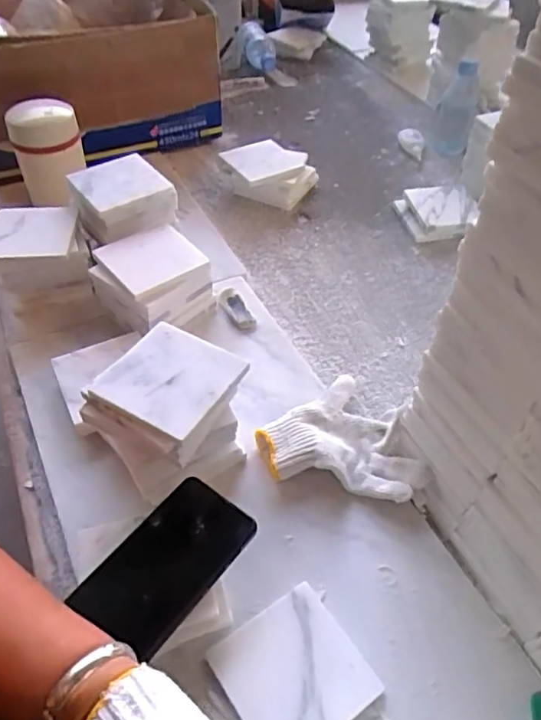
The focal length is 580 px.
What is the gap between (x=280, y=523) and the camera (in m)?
0.543

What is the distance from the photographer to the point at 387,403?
0.661 m

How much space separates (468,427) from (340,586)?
176mm

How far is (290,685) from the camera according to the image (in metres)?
0.442

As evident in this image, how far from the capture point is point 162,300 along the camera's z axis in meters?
0.630

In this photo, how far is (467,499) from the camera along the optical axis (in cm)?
50.4

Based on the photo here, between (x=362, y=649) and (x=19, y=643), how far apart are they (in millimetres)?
280

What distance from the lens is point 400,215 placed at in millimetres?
899

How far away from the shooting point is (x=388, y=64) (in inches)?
51.22

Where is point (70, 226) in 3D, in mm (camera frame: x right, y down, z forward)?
(-258, -172, 743)

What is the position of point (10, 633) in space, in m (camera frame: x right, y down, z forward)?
(-0.133, 0.140, 0.299)

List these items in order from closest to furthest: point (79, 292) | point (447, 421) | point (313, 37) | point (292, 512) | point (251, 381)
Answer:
point (447, 421) < point (292, 512) < point (251, 381) < point (79, 292) < point (313, 37)

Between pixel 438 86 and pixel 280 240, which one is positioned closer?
pixel 280 240

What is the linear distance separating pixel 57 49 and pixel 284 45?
2.003 feet

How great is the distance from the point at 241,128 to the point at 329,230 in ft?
1.301

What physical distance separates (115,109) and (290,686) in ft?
3.015

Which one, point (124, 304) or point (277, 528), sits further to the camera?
point (124, 304)

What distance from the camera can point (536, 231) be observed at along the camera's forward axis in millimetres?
346

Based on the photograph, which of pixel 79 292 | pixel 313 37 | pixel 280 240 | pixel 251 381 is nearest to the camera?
pixel 251 381

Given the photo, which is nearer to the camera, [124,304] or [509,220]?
[509,220]

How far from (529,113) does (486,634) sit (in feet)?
1.310

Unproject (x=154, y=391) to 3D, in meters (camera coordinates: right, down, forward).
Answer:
(-0.098, 0.027, 0.491)

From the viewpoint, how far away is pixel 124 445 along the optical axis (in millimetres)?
513
